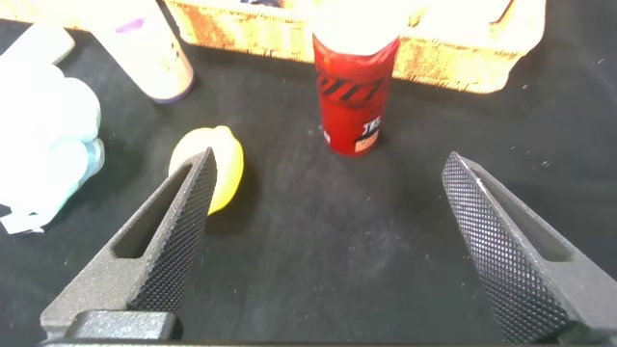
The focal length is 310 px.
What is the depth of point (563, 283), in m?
0.075
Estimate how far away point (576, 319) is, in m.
0.068
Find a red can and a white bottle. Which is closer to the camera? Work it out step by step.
Red can: at (354, 76), depth ≈ 21.1 cm
White bottle: at (127, 23), depth ≈ 27.6 cm
Depths: 21.1 < 27.6
Closer: red can
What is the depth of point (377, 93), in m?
0.233
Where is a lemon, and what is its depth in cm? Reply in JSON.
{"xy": [204, 138], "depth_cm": 29.1}
